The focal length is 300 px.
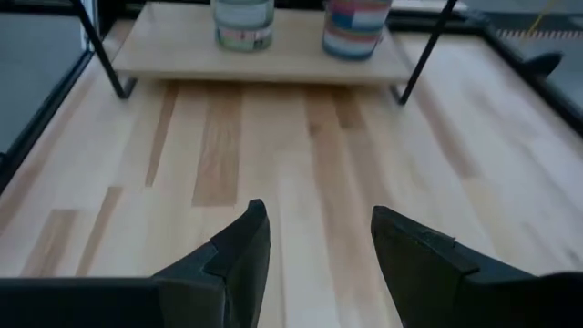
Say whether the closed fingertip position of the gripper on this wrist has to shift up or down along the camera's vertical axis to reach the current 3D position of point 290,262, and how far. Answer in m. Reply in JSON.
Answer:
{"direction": "down", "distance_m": 0.068}

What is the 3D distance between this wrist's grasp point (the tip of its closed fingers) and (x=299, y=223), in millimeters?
193

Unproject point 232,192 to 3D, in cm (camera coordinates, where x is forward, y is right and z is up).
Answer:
(31.6, -6.7, -2.6)

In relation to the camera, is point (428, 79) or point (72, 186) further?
point (428, 79)

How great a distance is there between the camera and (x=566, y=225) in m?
0.33

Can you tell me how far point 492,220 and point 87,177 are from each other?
44.1cm

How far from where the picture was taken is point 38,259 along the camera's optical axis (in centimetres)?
25.2

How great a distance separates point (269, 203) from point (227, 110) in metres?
0.16

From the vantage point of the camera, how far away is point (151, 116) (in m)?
0.38

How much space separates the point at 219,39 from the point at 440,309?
42.6cm

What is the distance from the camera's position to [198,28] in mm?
451

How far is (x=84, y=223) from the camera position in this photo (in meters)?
0.28

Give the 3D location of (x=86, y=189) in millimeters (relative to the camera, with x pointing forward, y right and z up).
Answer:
(302, -217, -22)

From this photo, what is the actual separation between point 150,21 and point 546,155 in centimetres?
61.0

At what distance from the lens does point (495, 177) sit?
0.37m

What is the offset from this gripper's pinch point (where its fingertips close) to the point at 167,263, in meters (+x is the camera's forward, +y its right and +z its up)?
(0.150, -0.124, -0.066)

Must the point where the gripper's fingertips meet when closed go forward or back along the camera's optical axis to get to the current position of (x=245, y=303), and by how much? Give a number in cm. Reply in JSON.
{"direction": "back", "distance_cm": 3.9}

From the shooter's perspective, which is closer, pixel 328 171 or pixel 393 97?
pixel 328 171

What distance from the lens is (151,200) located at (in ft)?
0.98

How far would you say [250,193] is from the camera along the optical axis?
1.040ft

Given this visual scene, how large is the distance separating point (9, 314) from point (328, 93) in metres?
0.44

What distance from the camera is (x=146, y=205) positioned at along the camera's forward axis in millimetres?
296

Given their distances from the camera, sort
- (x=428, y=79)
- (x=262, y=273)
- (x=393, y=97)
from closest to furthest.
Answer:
(x=262, y=273) < (x=393, y=97) < (x=428, y=79)

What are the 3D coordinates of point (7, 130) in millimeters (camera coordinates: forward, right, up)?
(342, -338, 44)

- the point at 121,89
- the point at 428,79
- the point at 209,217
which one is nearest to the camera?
the point at 209,217

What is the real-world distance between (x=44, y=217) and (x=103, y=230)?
0.06 m

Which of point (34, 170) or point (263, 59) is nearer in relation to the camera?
point (34, 170)
